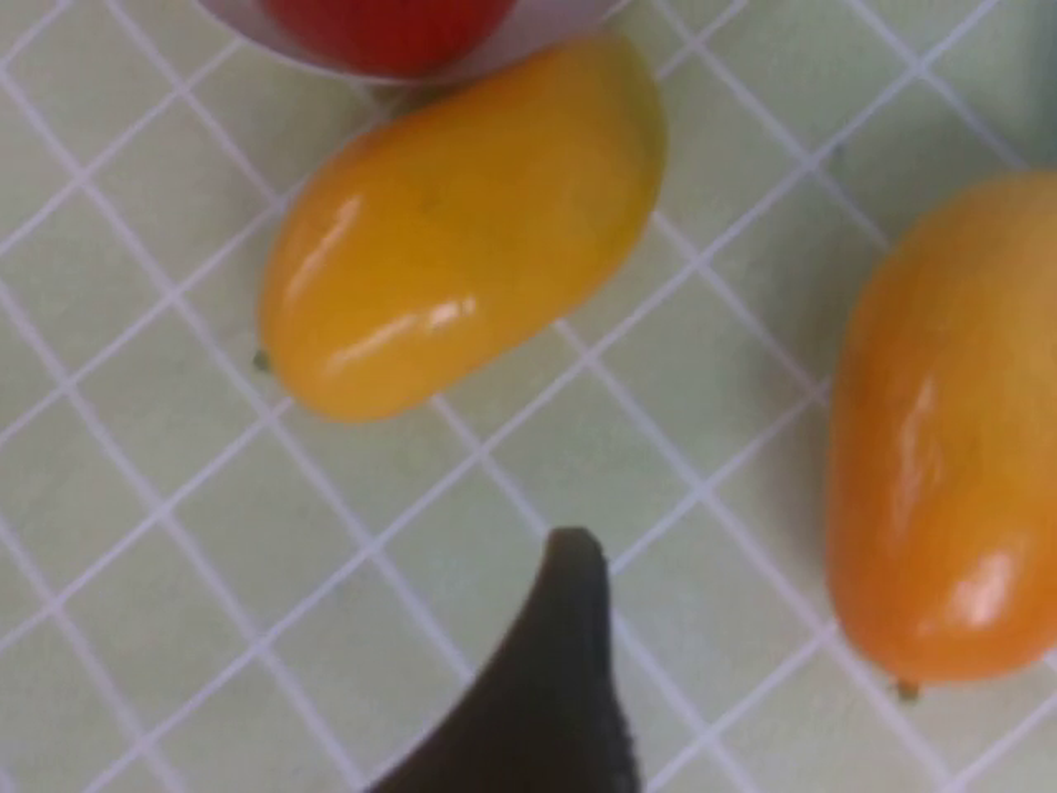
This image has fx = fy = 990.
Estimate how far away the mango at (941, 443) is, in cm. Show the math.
True size ≈ 10.7 cm
Opposite edges: (941, 205), (941, 681)
Apparent size = 681 − 205 = 476 px
Distance from the camera = focal length × true size ÷ apparent size = 990 × 10.7 ÷ 476 = 22.3 cm
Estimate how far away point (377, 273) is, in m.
0.230
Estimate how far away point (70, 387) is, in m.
0.291
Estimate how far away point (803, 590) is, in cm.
26.3
